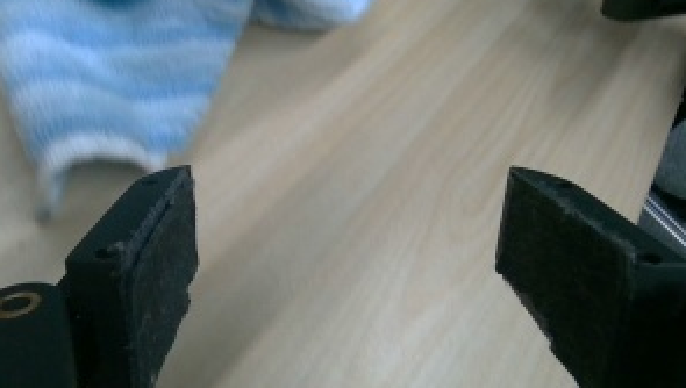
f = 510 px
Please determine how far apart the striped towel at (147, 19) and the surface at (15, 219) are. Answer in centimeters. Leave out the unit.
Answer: 7.7
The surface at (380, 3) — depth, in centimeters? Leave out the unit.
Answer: 23.8
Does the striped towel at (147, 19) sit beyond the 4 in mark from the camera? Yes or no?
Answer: yes
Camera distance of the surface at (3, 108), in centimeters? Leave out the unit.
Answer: 14.7
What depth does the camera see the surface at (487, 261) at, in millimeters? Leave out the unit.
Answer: 202
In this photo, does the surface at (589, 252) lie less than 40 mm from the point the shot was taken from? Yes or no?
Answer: no
